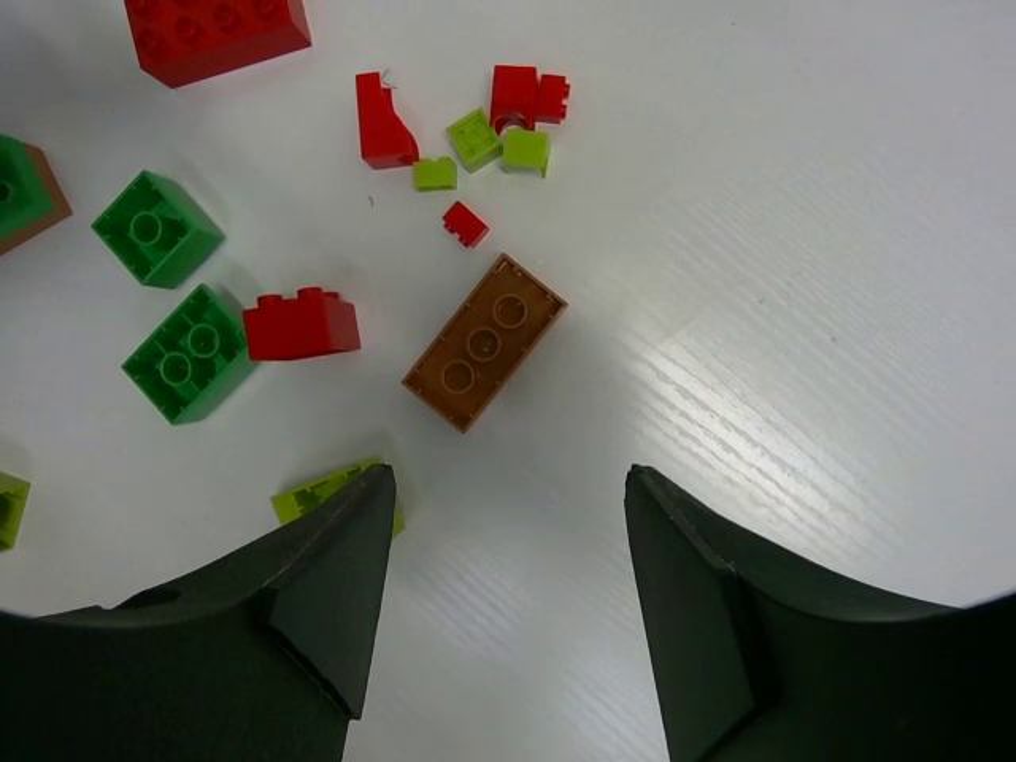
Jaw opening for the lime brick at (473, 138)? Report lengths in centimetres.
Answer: about 1.6 cm
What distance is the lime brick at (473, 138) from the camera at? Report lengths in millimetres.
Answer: about 235 mm
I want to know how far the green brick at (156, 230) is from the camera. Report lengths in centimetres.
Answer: about 24.7 cm
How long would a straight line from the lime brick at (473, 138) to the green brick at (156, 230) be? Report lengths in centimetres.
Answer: about 13.2 cm
